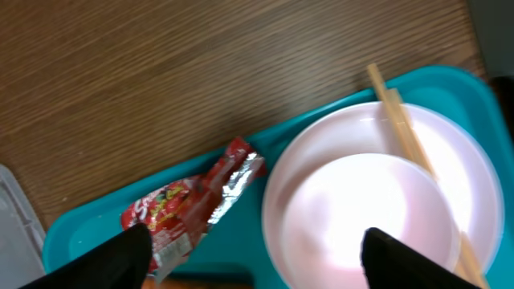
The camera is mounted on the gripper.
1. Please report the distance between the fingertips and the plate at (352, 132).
about 14.8 cm
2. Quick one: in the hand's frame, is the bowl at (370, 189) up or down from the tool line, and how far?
down by 6.0 cm
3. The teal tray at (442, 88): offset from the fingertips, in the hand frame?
right by 15.4 cm / up by 2.0 cm / forward by 14.4 cm
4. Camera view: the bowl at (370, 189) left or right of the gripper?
right
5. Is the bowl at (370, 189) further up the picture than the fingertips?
yes
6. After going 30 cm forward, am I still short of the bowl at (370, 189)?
no
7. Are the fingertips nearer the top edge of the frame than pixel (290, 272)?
yes
